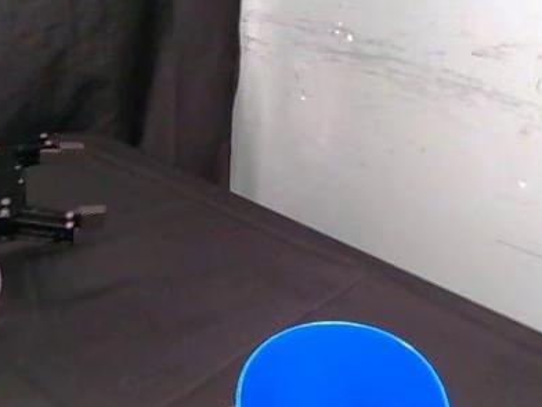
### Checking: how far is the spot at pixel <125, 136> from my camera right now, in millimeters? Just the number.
950

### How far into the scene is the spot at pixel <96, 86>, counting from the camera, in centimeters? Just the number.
89.1

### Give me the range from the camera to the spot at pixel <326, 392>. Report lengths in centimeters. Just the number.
17.4

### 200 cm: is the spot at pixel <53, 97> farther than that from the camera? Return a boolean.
False

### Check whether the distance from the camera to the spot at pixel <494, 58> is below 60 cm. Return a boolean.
False

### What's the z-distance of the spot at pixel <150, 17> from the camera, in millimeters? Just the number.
889

